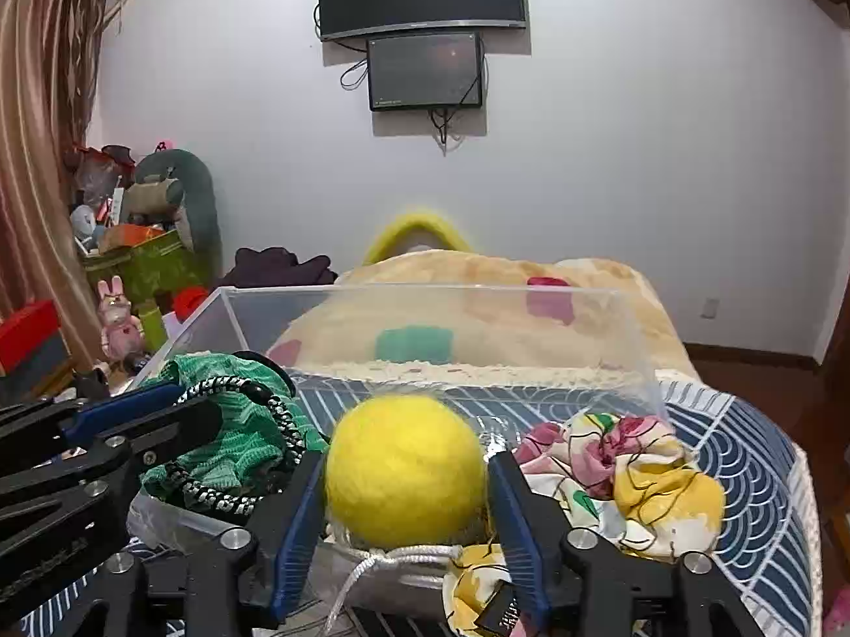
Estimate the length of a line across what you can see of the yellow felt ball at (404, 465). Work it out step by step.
Real span ≈ 4.4 cm
Edge pixels: (400, 394), (409, 548)
Apparent span = sqrt((409 - 400)^2 + (548 - 394)^2) = 154 px
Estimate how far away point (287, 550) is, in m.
0.075
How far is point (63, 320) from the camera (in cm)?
126.8
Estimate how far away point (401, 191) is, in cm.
142.4
